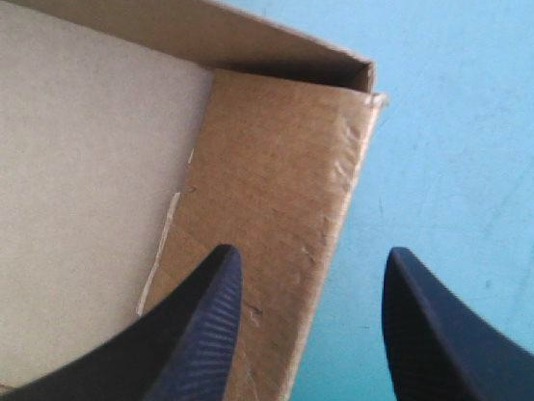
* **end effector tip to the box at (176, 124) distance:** 14.2 centimetres.
